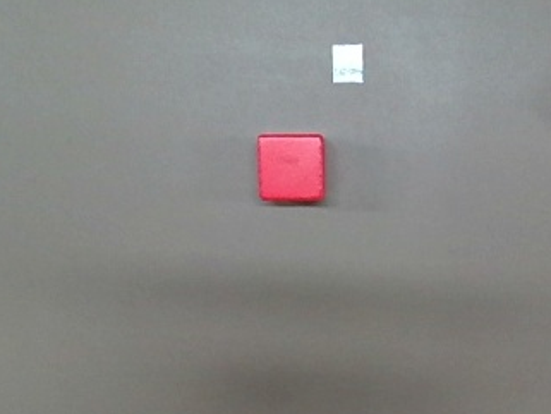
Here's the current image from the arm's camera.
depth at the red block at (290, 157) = 50.4 centimetres
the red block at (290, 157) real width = 5.0 centimetres
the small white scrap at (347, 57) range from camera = 53.3 centimetres
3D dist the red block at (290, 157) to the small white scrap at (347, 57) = 10.0 centimetres
